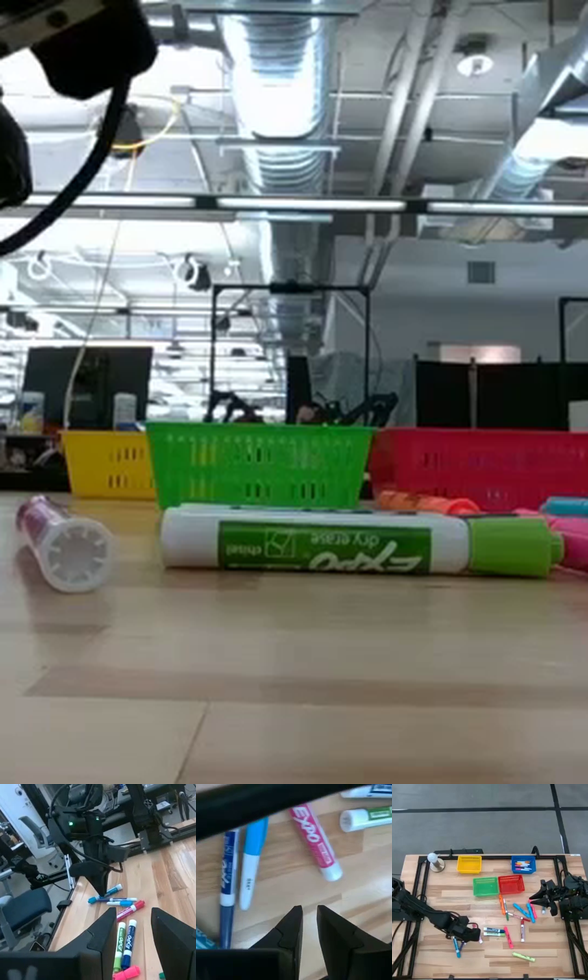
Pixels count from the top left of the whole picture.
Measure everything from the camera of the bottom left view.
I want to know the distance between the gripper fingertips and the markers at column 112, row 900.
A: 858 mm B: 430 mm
B

